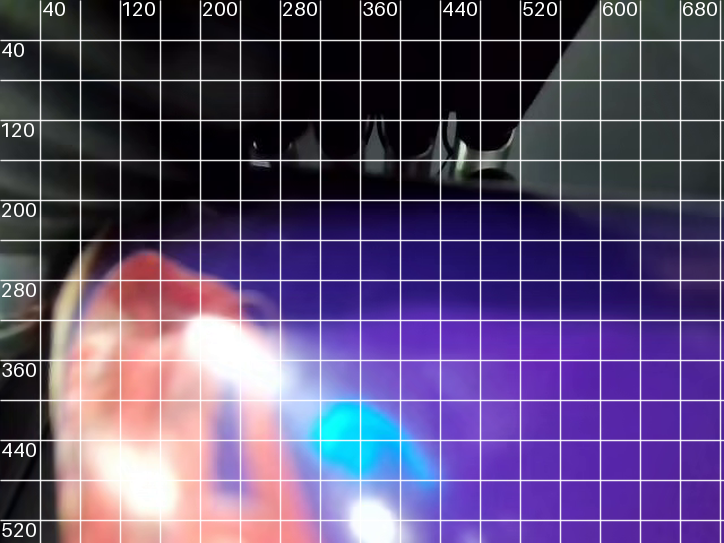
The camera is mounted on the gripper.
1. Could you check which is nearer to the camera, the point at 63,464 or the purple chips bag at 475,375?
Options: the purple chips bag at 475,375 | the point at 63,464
the purple chips bag at 475,375
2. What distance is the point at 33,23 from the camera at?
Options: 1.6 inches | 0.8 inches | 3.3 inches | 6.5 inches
1.6 inches
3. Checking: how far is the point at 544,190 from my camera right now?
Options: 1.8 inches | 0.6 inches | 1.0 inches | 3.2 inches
3.2 inches
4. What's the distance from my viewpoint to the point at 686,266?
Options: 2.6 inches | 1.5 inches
2.6 inches
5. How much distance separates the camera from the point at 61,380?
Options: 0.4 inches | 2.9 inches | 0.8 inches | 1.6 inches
2.9 inches
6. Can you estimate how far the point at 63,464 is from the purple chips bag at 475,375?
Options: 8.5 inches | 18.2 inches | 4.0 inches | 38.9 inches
4.0 inches
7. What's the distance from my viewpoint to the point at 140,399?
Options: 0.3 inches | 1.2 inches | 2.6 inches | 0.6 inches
2.6 inches
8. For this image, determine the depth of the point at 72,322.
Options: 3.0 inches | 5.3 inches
3.0 inches
